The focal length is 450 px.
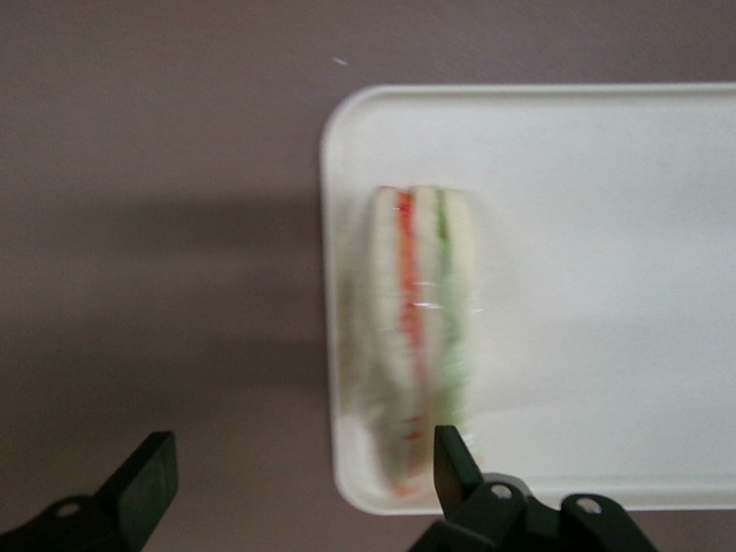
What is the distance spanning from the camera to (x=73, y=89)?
9.30 inches

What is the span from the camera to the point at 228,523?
316 millimetres

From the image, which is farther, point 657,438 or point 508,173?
point 657,438

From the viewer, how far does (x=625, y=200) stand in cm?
25.4

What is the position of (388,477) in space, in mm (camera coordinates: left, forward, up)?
(-8, 217, -96)

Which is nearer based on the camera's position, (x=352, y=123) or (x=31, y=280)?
(x=352, y=123)

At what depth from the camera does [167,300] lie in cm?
27.0

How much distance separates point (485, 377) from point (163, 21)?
0.890 feet

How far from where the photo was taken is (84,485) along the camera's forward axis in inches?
12.03

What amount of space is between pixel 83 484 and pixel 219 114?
0.27 metres

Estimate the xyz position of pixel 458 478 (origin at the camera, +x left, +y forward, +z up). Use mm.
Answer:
(-23, 116, -51)

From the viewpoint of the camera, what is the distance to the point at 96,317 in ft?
0.89

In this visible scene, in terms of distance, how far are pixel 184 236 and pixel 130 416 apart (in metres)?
0.13

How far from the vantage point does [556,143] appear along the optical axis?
24.6 cm

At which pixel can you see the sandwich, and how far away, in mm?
[420,334], 192 mm

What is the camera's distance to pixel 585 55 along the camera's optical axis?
23.5 cm

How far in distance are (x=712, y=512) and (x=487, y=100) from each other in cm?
32.7

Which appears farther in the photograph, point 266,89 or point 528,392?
point 528,392
